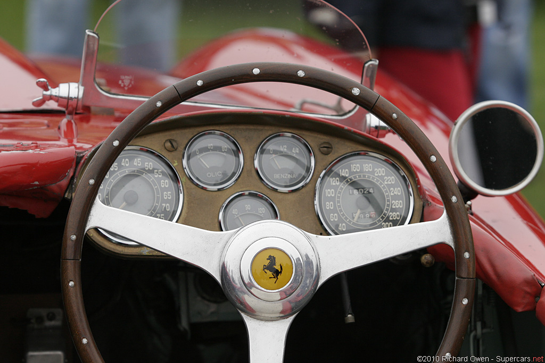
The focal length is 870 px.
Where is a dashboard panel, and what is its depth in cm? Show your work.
Position in the image: (261, 176)
Edges: (89, 157), (416, 181)
Span in the image = sqrt((416 - 89)^2 + (181 - 157)^2) = 328 px
Physical span: about 39.3 cm
Depth = focal length * physical span / span in the image = 870 * 39.3 / 328 = 104.2 cm
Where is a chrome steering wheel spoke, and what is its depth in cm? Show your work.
Position in the image: (163, 235)
Edges: (90, 212), (221, 254)
Span in the image = sqrt((221 - 90)^2 + (254 - 212)^2) = 138 px
Physical span: about 13.9 cm
Depth = focal length * physical span / span in the image = 870 * 13.9 / 138 = 87.6 cm
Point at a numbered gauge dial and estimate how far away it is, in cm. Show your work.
Position in the image: (142, 185)
Edges: (108, 172), (182, 201)
Span in the image = sqrt((182 - 108)^2 + (201 - 172)^2) = 79 px
Physical span: about 9.4 cm
Depth = focal length * physical span / span in the image = 870 * 9.4 / 79 = 103.5 cm
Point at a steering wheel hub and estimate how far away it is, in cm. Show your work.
Position in the image: (270, 269)
Edges: (263, 317), (277, 220)
Span in the image = sqrt((277 - 263)^2 + (317 - 220)^2) = 98 px
Physical span: about 9.8 cm
Depth = focal length * physical span / span in the image = 870 * 9.8 / 98 = 87.0 cm
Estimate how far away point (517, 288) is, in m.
0.962
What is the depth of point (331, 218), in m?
1.038
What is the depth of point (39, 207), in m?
1.007
